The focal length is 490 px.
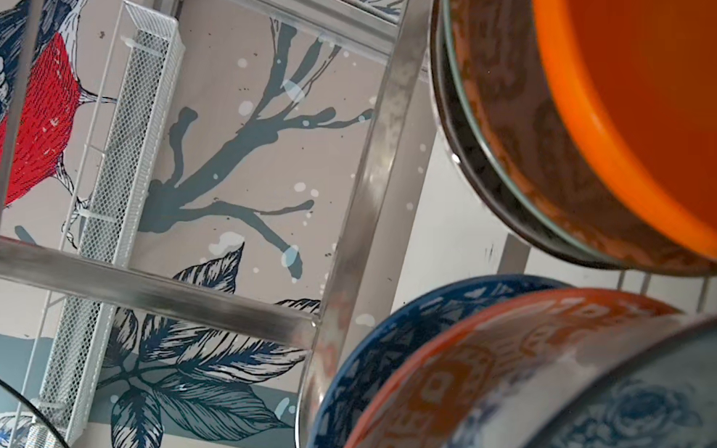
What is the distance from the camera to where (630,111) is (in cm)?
8.2

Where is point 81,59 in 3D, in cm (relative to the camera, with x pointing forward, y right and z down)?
(62.5, -32.2, -17.7)

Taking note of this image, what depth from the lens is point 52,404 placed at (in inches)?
22.49

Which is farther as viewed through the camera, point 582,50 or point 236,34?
point 236,34

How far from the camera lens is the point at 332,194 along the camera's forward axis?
679 mm

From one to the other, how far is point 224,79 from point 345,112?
0.157 m

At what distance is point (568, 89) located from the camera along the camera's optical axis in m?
0.082

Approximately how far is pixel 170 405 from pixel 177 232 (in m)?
0.211

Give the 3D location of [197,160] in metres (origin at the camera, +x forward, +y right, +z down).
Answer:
(0.648, -0.200, -0.071)

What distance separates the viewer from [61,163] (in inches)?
24.37

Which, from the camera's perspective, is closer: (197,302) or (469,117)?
(469,117)

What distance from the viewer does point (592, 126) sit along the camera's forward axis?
80 millimetres

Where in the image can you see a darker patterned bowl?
(501, 80)

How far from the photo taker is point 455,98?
125 mm

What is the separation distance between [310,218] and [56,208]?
0.301 m

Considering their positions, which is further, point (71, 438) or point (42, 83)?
point (42, 83)

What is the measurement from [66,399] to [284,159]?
0.373 metres

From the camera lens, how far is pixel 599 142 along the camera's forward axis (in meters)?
0.080
